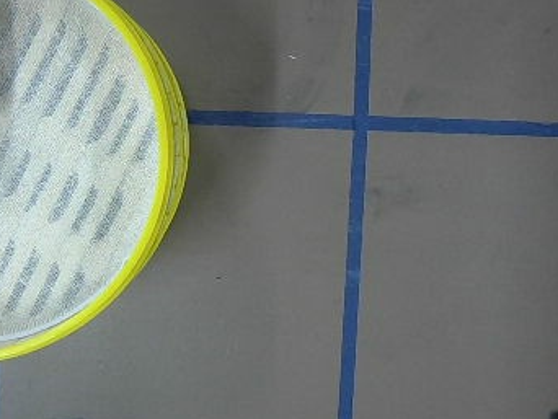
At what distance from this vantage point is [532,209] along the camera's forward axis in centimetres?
51.8

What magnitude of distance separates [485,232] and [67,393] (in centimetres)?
30.5

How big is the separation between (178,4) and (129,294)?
198 mm

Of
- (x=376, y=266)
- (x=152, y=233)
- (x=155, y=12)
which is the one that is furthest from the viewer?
(x=376, y=266)

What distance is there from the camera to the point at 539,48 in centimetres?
50.2

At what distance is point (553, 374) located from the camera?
21.12 inches

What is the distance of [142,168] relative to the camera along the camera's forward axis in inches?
16.30

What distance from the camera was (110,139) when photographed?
0.41 metres

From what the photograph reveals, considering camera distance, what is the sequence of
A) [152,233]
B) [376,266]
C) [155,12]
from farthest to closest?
[376,266]
[155,12]
[152,233]

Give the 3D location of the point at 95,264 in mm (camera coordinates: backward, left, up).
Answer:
(-420, 102, -31)

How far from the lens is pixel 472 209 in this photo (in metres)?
0.52

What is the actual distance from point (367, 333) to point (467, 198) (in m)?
0.12

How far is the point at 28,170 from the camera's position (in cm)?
41.3

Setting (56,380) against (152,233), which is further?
(56,380)

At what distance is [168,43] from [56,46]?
104 mm

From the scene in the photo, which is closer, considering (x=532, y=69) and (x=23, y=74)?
(x=23, y=74)

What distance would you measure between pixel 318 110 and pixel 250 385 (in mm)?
194

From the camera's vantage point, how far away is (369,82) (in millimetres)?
500

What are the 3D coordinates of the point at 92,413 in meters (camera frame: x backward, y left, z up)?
(-0.525, 0.128, -0.139)

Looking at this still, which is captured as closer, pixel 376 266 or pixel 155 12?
pixel 155 12

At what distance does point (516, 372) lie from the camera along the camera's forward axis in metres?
0.54

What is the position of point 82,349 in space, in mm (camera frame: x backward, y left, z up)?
(-518, 134, -95)

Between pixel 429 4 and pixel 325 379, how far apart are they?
0.26m
